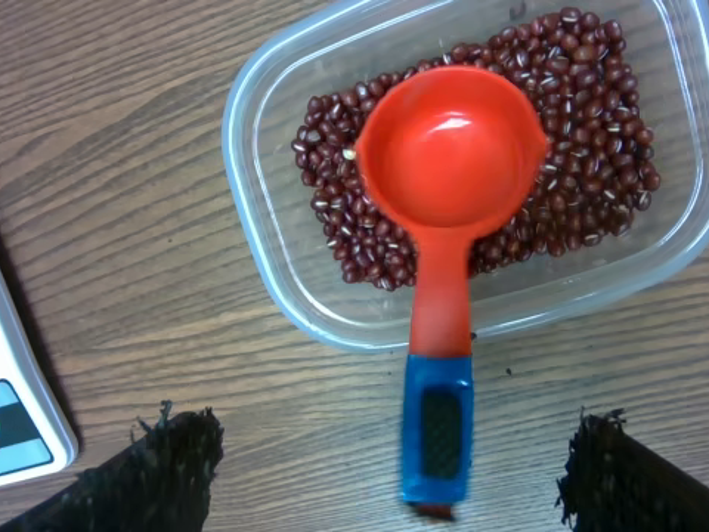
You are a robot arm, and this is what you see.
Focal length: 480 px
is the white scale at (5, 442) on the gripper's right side no
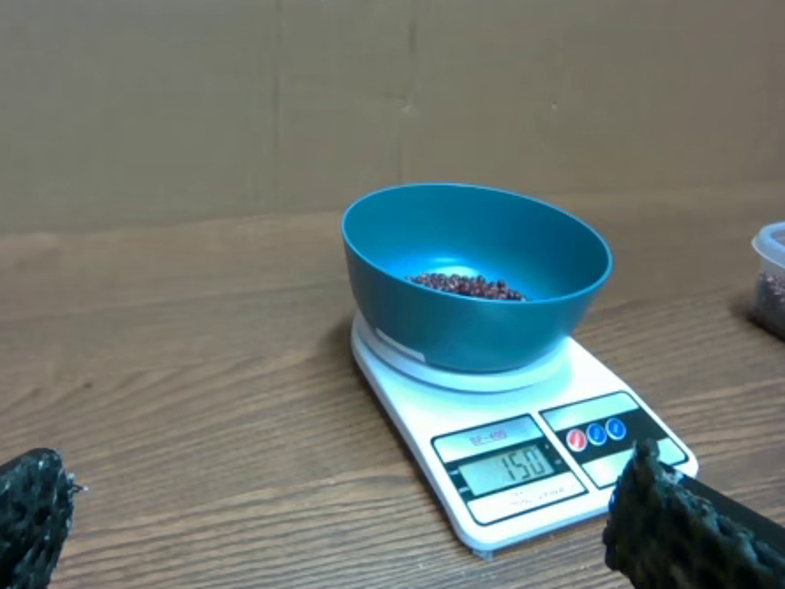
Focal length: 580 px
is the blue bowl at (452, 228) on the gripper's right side yes
